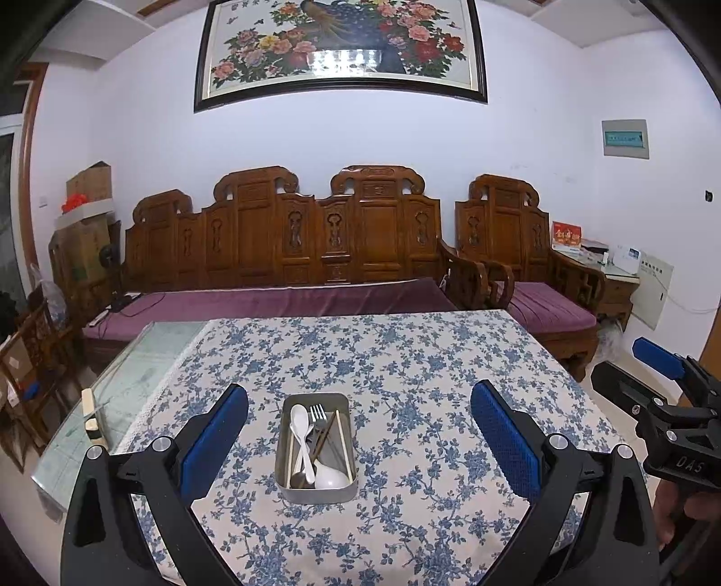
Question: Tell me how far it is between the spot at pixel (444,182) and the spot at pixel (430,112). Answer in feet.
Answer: 1.5 feet

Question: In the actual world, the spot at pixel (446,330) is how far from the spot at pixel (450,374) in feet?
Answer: 0.7 feet

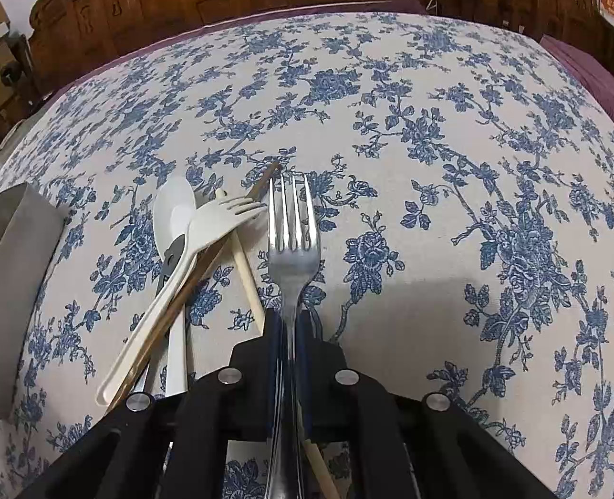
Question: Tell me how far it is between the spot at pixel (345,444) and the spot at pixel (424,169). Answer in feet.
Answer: 0.5 feet

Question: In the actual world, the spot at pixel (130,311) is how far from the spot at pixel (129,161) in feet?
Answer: 0.5 feet

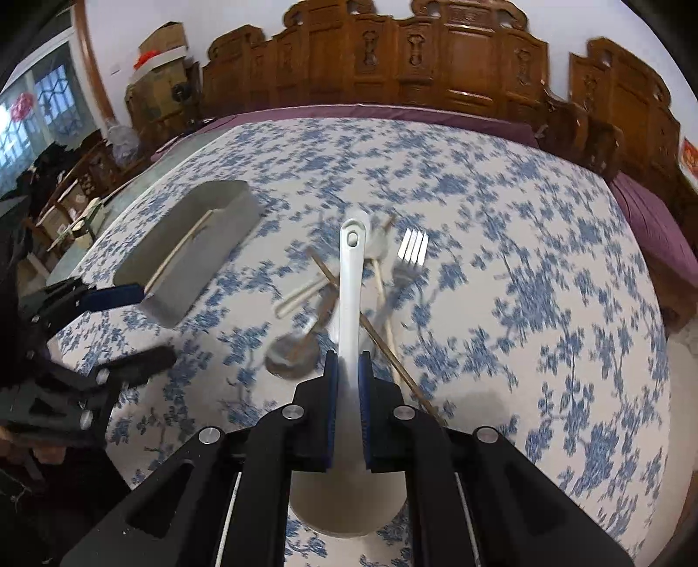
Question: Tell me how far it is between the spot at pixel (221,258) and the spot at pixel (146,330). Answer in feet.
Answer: 0.4 feet

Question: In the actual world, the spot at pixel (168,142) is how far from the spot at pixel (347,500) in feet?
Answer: 6.3 feet

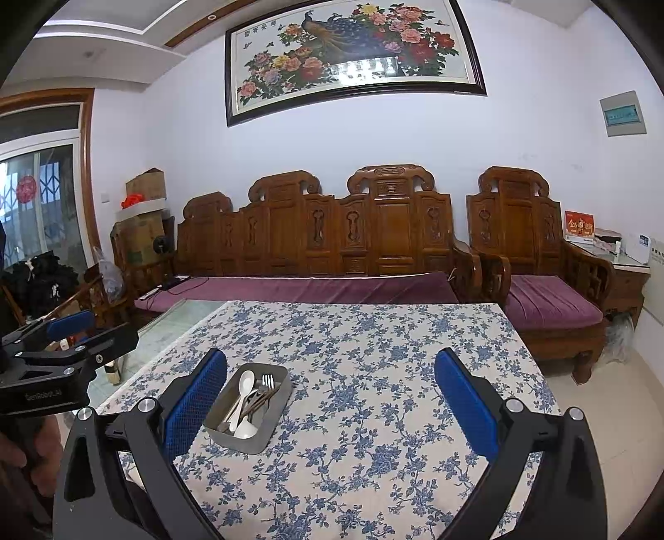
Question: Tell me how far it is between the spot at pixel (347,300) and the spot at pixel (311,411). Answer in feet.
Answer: 2.5 feet

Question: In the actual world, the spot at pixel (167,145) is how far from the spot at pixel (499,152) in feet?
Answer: 8.7 feet

